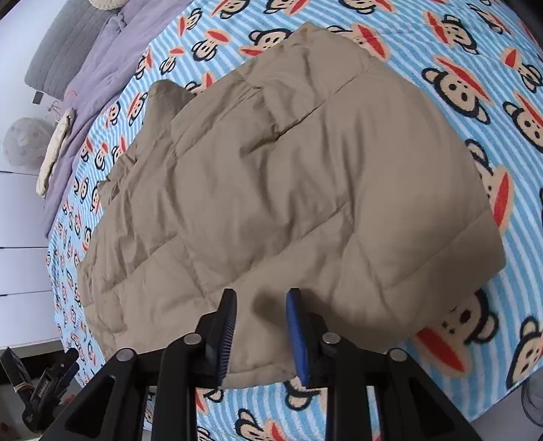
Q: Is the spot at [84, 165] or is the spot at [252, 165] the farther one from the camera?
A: spot at [84, 165]
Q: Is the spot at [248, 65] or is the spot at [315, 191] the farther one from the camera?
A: spot at [248, 65]
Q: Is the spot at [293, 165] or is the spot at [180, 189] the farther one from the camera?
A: spot at [180, 189]
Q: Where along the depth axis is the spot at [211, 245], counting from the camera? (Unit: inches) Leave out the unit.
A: 6
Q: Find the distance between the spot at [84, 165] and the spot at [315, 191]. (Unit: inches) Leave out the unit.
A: 27
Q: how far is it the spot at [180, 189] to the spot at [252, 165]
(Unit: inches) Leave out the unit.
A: 3
